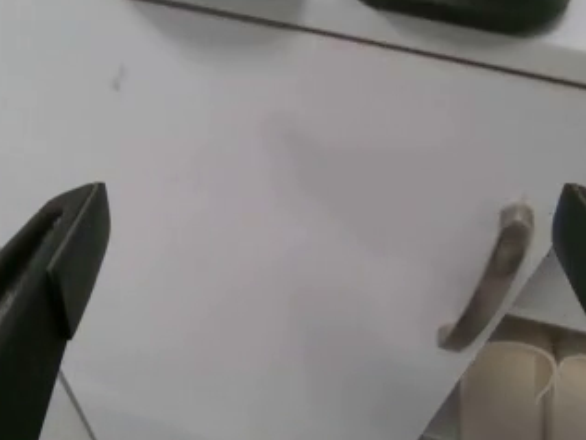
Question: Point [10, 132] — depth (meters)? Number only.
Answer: 0.291

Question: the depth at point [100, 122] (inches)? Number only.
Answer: 10.8

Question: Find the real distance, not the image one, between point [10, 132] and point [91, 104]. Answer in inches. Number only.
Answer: 2.1

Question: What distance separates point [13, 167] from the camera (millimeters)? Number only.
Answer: 311

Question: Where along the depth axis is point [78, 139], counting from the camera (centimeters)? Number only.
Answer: 28.6

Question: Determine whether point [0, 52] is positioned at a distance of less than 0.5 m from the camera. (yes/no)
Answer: Yes

